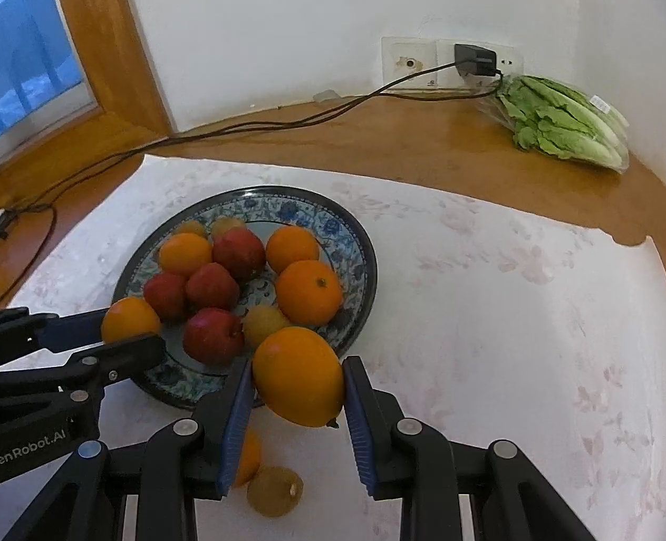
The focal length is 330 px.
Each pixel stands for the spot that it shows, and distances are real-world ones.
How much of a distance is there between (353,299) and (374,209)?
0.100 meters

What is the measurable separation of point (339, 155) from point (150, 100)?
0.975ft

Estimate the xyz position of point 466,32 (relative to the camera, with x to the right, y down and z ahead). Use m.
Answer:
(0.223, -0.374, 0.382)

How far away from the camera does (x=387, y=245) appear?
22.7 cm

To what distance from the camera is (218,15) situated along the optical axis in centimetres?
31.8

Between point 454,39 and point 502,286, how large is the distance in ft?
1.398

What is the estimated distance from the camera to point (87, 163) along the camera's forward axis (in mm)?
396

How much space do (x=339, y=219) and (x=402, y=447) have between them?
0.170m

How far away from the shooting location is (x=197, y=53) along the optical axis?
352mm

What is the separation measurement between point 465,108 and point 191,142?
39.3 cm

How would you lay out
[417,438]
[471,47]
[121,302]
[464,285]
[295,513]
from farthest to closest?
1. [471,47]
2. [464,285]
3. [121,302]
4. [295,513]
5. [417,438]

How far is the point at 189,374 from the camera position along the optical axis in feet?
0.531

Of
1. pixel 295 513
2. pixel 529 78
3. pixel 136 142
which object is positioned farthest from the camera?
pixel 136 142

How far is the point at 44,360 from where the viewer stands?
172 mm

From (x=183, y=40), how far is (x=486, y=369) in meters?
0.496

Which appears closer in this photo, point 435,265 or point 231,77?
point 435,265

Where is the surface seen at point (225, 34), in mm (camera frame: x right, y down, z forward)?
(-135, -326, 342)

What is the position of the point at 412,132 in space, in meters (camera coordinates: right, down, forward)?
(0.097, -0.165, 0.358)

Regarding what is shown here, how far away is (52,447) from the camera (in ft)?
0.207

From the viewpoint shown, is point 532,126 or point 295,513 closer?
point 295,513

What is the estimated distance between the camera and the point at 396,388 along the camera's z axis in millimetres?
160

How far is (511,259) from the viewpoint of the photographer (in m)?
0.210

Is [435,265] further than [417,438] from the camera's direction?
Yes
